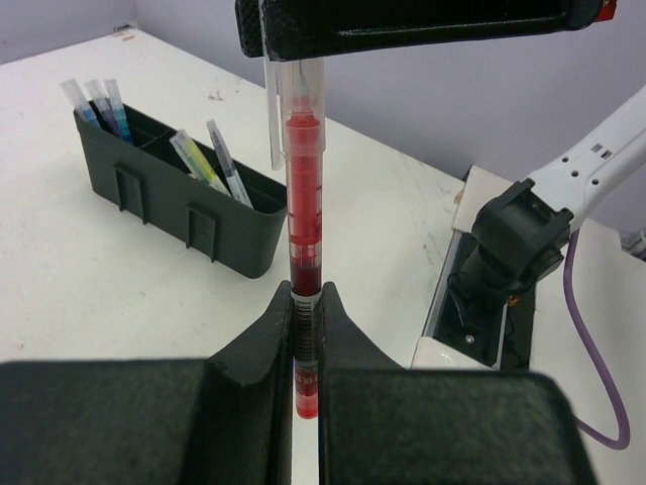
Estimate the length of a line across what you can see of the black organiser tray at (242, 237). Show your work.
True span ≈ 23.1 cm
Edges: (80, 136), (278, 238)
Span in the image = √((278 − 80)² + (238 − 136)²) = 223 px
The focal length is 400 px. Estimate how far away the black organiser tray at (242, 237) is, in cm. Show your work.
Distance = focal length × true span ÷ span in the image = 400 × 23.1 ÷ 223 = 41.4 cm
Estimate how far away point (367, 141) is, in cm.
68.3
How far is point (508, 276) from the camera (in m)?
0.408
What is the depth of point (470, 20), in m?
0.091
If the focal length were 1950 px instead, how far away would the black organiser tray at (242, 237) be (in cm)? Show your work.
Distance = focal length × true span ÷ span in the image = 1950 × 23.1 ÷ 223 = 202.0 cm
